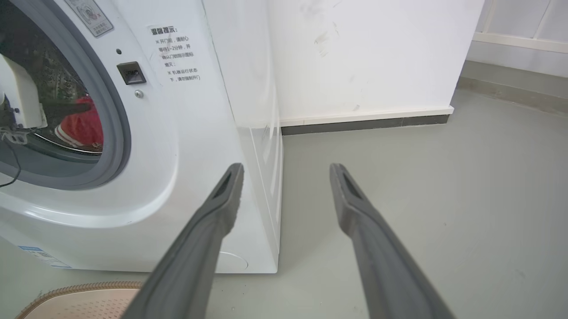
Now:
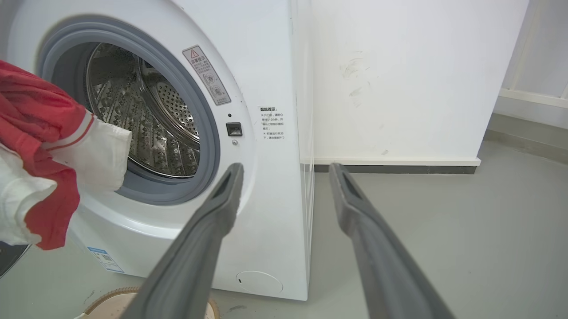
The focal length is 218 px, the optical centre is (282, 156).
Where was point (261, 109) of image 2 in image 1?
[152, 31]
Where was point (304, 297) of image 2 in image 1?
[274, 270]
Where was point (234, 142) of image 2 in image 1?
[138, 94]
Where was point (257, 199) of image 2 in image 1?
[188, 169]
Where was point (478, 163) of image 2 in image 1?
[451, 111]
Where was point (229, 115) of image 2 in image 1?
[118, 51]
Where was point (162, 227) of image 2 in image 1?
[90, 214]
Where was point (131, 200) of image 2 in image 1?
[43, 188]
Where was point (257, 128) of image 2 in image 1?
[156, 65]
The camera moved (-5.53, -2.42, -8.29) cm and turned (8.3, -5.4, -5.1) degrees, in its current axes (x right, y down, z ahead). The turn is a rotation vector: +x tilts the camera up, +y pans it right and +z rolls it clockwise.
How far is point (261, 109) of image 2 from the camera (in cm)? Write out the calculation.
Same point in image 1: (152, 31)
Lens distortion: small
With the camera's turn undone = (152, 31) rotated by (-8.3, 5.4, 5.1) degrees = (195, 66)
Parallax in x = 195 - 261 = -66 px
Pixels from centre = 195 - 282 = -87 px
Depth = (focal length · move right - pixels from centre · move ahead) / parallax = (218 · (-5.53) - (-87) · (-8.29)) / (-66) = (-1205.54 - 721.23) / (-66) = -1926.77 / (-66) = 29.2 cm
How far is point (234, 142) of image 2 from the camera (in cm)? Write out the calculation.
Same point in image 1: (138, 94)
Lens distortion: small
With the camera's turn undone = (138, 94) rotated by (-8.3, 5.4, 5.1) degrees = (174, 119)
Parallax in x = 174 - 234 = -60 px
Pixels from centre = 174 - 282 = -108 px
Depth = (focal length · move right - pixels from centre · move ahead) / parallax = (218 · (-5.53) - (-108) · (-8.29)) / (-60) = (-1205.54 - 895.32) / (-60) = -2100.86 / (-60) = 35.0 cm
